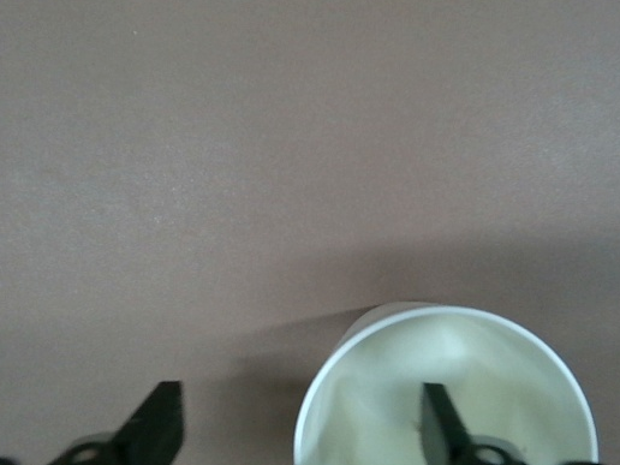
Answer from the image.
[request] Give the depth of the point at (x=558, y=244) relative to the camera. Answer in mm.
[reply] I'd say 197 millimetres.
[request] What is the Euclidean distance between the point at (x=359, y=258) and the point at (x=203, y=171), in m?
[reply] Close to 0.077 metres.
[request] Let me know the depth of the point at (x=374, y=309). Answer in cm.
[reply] I'd estimate 19.9 centimetres.
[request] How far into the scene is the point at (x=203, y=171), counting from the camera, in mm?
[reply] Estimated at 203 millimetres.
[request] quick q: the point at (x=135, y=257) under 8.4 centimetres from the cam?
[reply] No
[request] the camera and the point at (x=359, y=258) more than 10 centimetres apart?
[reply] Yes
